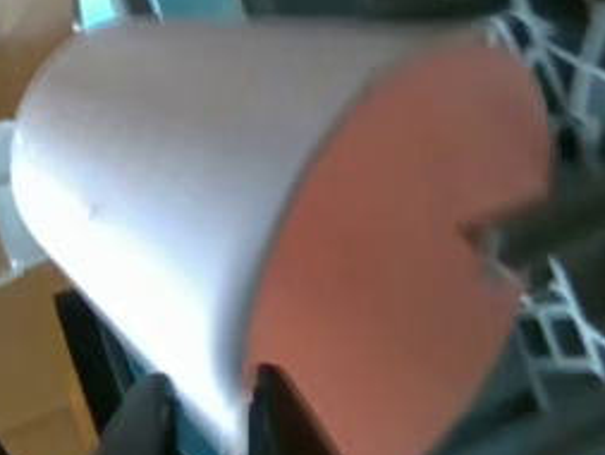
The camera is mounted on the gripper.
- What distance is the spot at (563,216) from the camera at? I need it in cm.
- Approximately 13 cm.
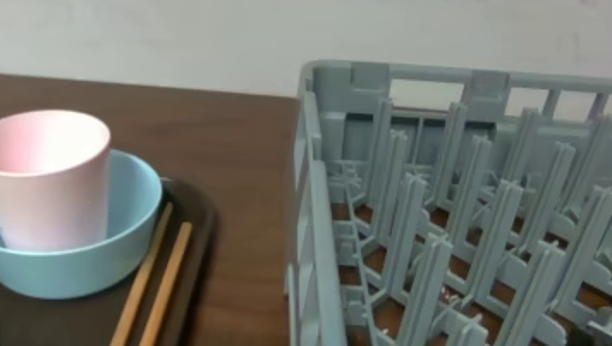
- What distance is the spot at (191,31) from the camera at? I need it in cm.
- Approximately 58 cm.
